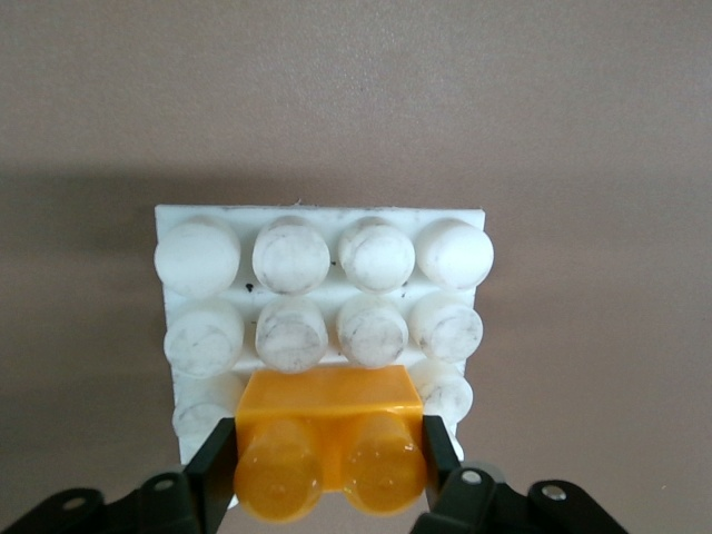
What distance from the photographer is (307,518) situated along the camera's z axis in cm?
21.7

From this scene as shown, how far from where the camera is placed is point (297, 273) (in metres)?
0.151

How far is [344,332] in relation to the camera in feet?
0.546

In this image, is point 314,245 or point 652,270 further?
point 652,270

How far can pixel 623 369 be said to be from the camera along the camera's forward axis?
22.9 cm

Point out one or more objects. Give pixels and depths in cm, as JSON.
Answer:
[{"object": "yellow block", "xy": [329, 437], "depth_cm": 14.1}]

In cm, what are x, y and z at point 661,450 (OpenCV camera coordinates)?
(18.0, 10.6, 25.5)

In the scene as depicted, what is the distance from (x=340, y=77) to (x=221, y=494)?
148 millimetres

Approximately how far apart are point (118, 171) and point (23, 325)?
70mm

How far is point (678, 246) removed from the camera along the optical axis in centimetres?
21.1

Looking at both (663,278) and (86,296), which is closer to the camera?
(86,296)

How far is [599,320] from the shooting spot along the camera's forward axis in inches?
8.48

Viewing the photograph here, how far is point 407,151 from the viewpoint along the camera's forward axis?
171 millimetres

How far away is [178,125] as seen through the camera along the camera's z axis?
15.1 centimetres

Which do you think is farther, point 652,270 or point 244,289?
point 652,270

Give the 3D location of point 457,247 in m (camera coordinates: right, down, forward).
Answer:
(0.037, -0.009, 0.164)

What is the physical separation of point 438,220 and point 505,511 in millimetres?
105

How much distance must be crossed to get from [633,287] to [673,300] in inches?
1.11
